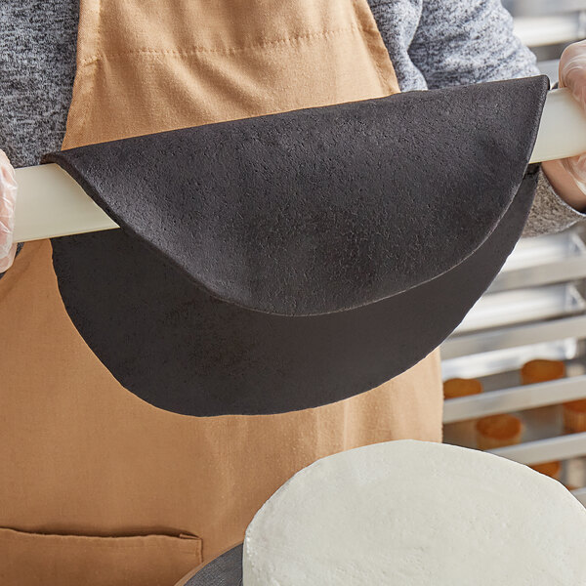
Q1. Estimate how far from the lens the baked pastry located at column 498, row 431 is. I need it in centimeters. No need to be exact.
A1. ~172 cm

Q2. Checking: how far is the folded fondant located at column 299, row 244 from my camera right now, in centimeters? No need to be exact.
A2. ~81 cm

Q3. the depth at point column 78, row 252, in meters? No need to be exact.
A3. ~0.87 m

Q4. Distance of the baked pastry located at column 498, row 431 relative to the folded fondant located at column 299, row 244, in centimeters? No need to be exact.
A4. ~98 cm

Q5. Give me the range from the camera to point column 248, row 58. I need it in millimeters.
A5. ~1023 mm

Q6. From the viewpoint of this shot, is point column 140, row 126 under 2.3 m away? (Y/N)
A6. Y

